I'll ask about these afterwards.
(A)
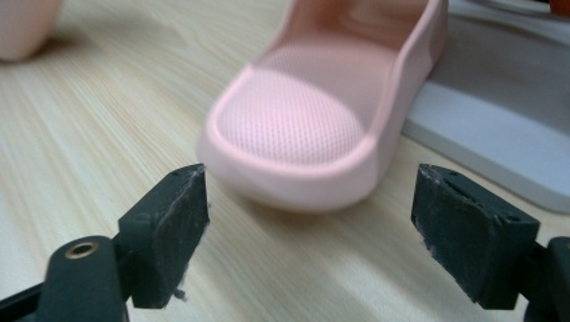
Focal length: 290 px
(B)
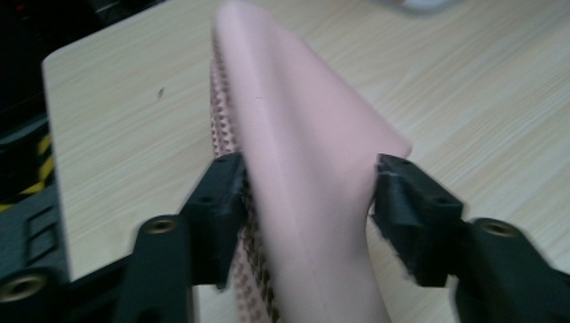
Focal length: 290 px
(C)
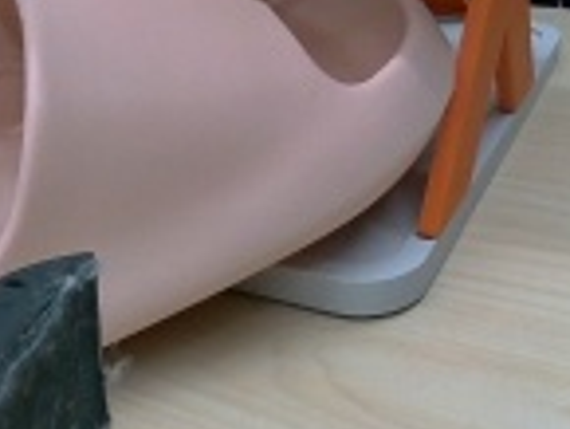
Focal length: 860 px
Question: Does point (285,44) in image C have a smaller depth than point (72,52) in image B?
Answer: Yes

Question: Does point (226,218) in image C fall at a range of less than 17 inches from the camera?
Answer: Yes

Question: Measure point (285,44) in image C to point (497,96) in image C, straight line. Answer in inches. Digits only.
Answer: 5.7

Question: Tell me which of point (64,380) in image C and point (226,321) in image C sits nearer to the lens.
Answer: point (64,380) in image C

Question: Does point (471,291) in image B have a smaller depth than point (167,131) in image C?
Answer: Yes

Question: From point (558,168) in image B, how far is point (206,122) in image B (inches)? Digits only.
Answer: 10.1

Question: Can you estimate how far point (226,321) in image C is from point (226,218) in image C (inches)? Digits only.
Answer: 1.9

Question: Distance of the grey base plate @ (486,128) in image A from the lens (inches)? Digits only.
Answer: 7.0

